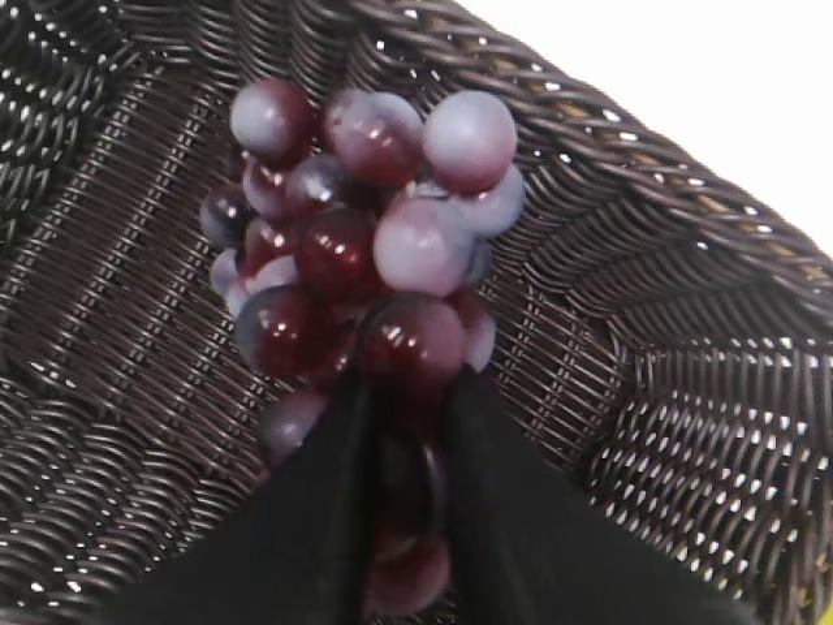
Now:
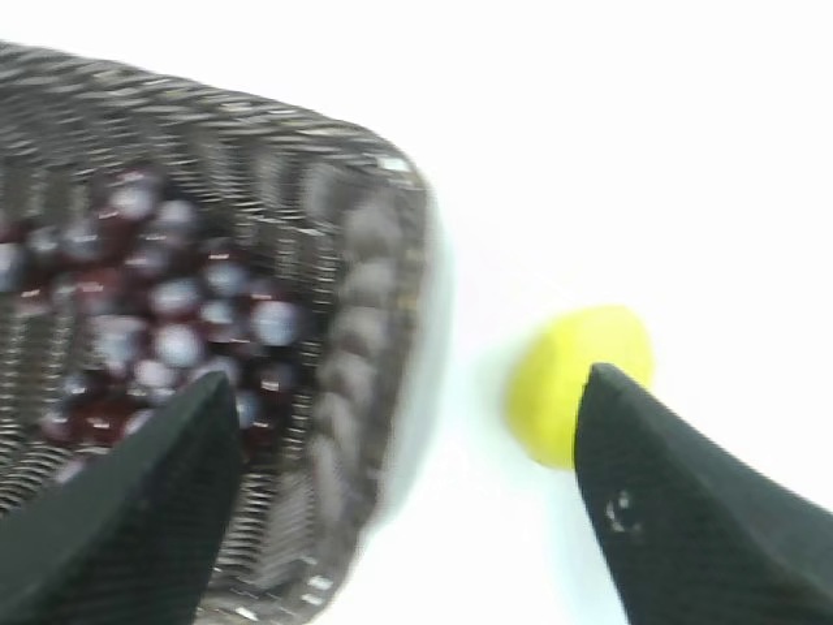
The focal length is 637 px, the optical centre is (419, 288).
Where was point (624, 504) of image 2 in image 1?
on the gripper
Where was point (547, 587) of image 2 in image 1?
out of view
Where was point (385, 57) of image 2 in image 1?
[803, 157]
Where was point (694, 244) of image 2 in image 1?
out of view
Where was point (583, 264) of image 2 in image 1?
out of view
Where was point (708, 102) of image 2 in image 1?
out of view
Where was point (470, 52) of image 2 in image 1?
out of view
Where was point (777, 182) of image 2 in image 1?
out of view
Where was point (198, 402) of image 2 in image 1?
on the gripper
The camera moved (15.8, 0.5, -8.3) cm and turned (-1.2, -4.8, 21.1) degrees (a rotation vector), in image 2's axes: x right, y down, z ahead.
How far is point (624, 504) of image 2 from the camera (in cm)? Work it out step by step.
Same point in image 1: it moves with the camera, so can't triangulate
Depth ≈ 10.0 cm
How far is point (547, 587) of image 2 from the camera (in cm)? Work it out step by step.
Same point in image 1: out of view, so can't triangulate
Depth ≈ 33.4 cm
